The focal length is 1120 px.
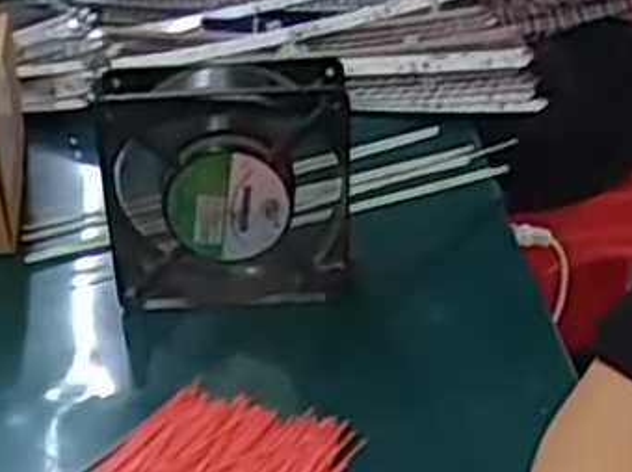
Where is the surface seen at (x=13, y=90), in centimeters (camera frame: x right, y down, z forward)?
(-20.2, -9.7, 74.6)

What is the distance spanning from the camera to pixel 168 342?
0.58 metres

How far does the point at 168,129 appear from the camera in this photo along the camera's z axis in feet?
1.75

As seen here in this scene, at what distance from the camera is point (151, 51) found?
0.81m

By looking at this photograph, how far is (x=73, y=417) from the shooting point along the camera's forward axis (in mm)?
499

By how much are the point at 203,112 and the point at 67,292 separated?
0.428ft

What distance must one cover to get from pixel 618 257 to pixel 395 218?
630 millimetres

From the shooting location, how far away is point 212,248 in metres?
0.56

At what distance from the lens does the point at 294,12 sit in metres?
0.90

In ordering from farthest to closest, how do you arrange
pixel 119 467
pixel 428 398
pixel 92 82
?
pixel 92 82 → pixel 428 398 → pixel 119 467

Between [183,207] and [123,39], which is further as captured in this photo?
[123,39]

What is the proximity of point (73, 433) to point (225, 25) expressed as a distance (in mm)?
471

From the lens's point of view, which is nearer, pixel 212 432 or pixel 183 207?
pixel 212 432

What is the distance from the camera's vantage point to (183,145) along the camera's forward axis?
1.788 ft

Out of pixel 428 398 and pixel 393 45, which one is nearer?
pixel 428 398

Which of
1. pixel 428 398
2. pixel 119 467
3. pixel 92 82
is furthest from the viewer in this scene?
pixel 92 82

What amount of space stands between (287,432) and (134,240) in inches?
6.00

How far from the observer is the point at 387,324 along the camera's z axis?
0.58 m

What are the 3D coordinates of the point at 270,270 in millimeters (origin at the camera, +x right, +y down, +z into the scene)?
(-24, 18, 579)

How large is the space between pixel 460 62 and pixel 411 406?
34.4cm

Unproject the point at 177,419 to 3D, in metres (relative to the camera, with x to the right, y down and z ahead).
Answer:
(-0.061, 0.081, 0.490)

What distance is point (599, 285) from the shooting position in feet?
3.99

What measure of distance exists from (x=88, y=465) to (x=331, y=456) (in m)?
0.10
